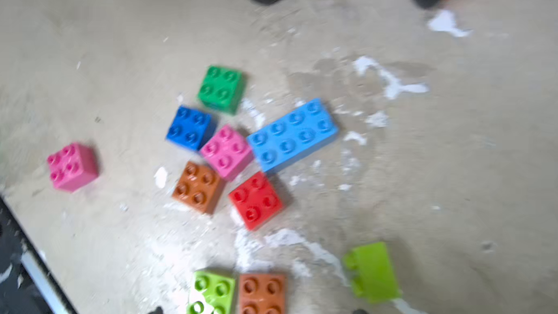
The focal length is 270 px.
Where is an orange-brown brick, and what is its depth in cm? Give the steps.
Location: (262, 287)
Edge pixels: (239, 300), (285, 300)
Size in pixels = 285 - 239 = 46 px
True size ~ 3.2 cm
Depth = focal length * true size / size in pixels = 270 * 3.2 / 46 = 18.8 cm
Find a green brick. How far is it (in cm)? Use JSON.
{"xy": [373, 282], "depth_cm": 16.8}
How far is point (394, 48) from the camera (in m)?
0.232
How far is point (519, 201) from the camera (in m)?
0.189
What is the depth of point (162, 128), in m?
0.261
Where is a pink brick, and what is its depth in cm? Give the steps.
Location: (227, 152)
Edge pixels: (212, 137), (244, 168)
Size in pixels = sqrt((244 - 212)**2 + (168 - 137)**2) = 45 px
True size ~ 3.5 cm
Depth = focal length * true size / size in pixels = 270 * 3.5 / 45 = 21.0 cm
